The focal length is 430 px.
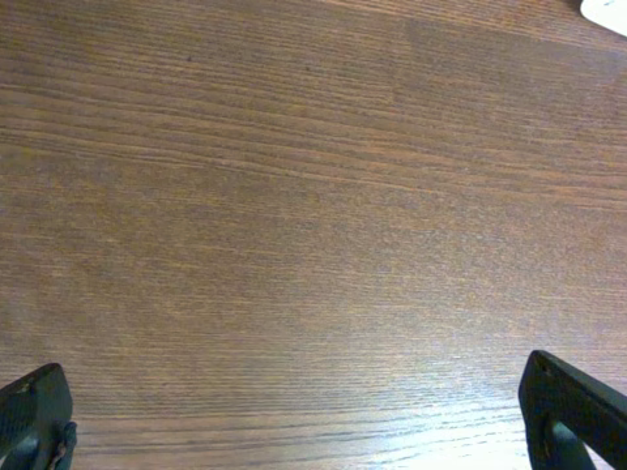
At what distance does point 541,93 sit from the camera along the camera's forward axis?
288 millimetres

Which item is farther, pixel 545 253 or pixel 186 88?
pixel 545 253

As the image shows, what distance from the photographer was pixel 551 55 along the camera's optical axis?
0.950 ft

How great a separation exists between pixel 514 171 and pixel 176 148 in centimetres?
21.3

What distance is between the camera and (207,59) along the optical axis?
23.8cm

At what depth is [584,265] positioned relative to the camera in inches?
11.70

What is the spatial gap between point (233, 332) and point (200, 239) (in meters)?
0.057

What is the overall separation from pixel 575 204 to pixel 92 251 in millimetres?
307

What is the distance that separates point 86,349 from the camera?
22.4 centimetres

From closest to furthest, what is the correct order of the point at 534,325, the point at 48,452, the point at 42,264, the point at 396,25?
the point at 48,452 < the point at 42,264 < the point at 396,25 < the point at 534,325

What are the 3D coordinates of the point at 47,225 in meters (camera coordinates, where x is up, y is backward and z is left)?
(0.005, -0.219, 0.144)

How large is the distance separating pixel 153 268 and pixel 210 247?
0.034 meters

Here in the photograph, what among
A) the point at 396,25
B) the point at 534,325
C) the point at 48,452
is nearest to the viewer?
the point at 48,452

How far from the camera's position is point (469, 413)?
0.914 feet

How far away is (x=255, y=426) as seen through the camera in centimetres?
24.7

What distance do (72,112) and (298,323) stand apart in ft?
0.567

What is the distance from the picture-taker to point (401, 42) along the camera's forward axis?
0.265 metres

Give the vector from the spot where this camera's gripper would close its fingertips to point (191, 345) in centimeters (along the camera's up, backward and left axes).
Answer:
(-2.9, -14.3, 6.3)

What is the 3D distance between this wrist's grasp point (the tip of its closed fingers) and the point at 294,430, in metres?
0.178

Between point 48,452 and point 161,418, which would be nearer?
point 48,452

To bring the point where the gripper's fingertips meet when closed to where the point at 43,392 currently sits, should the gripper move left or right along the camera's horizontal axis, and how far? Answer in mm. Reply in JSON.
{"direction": "left", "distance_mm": 47}

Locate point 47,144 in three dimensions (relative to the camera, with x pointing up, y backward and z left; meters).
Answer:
(0.049, -0.219, 0.144)

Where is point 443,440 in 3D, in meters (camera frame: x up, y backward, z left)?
(-0.131, -0.275, -0.082)

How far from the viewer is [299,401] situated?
0.829 ft

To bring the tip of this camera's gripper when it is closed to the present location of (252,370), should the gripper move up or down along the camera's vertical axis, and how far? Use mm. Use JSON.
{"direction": "down", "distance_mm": 45}

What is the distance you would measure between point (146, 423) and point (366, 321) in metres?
0.140
